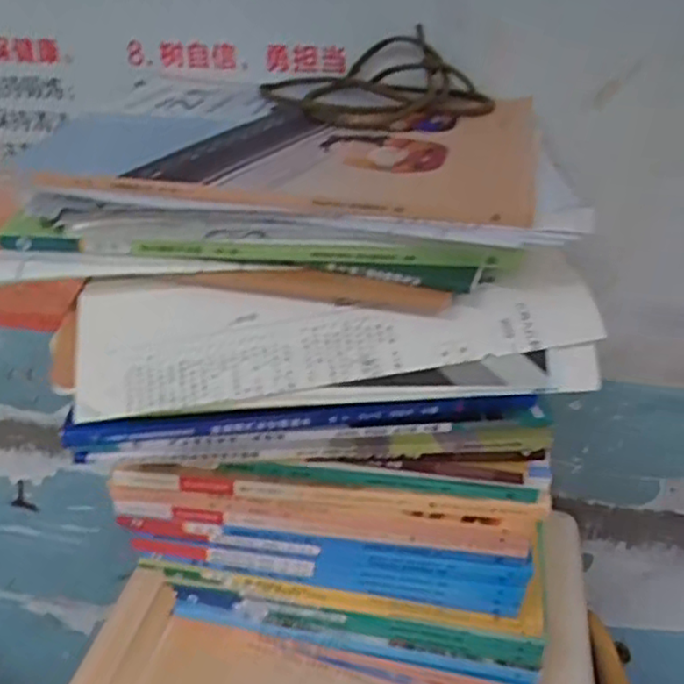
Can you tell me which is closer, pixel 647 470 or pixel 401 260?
pixel 401 260

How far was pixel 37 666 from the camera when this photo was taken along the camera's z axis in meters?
1.082

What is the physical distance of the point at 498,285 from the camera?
364 millimetres

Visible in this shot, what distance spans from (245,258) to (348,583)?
0.271 m

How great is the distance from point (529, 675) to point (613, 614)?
0.338m

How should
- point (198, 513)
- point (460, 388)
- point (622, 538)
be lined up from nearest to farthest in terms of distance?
point (460, 388), point (198, 513), point (622, 538)

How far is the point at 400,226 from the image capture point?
1.106ft

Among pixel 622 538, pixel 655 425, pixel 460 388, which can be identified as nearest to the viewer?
pixel 460 388

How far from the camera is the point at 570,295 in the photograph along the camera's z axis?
0.361 metres

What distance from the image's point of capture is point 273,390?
0.342 m

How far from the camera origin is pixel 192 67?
1.751ft

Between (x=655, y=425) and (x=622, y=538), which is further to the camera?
(x=622, y=538)

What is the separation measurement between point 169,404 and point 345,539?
198 mm

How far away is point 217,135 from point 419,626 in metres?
0.384

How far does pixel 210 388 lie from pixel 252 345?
0.031 m

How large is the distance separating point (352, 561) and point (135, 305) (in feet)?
0.819

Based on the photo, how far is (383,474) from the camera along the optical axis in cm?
44.7

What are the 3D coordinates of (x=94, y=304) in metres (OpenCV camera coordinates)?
(-0.133, -0.020, 0.366)

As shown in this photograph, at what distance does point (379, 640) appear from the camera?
53.4cm

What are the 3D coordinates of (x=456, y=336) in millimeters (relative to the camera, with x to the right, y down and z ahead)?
(58, -3, 344)

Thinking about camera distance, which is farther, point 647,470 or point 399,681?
point 647,470

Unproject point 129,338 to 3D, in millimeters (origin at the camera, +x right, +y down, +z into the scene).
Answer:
(-110, -2, 355)

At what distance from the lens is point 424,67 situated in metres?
0.482
